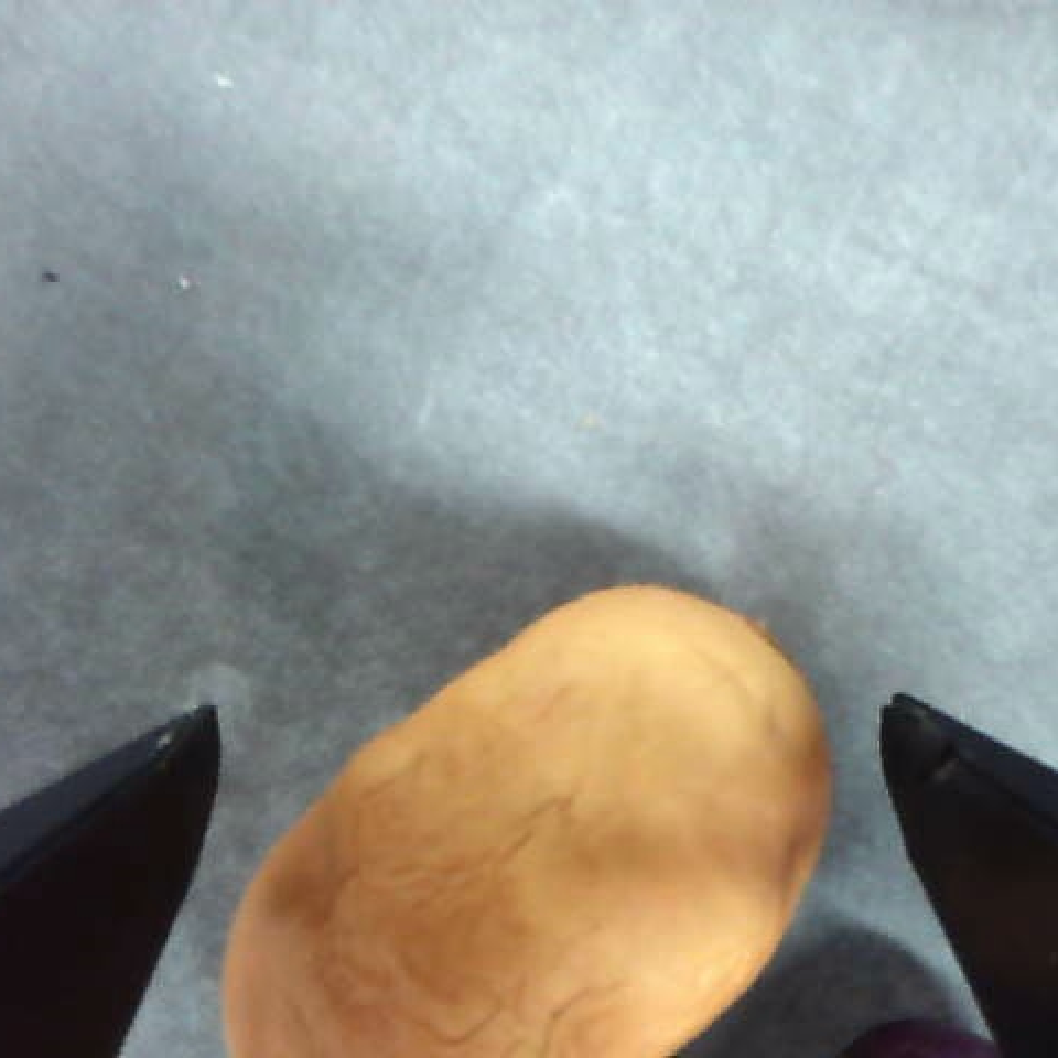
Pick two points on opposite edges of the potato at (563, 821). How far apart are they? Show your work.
True size ≈ 7.1 cm
Endpoints: (298, 821), (827, 821)
Size in the image = 827 - 298 = 529 px
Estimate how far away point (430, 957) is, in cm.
11.3
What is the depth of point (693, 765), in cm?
12.1
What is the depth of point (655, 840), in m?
0.115
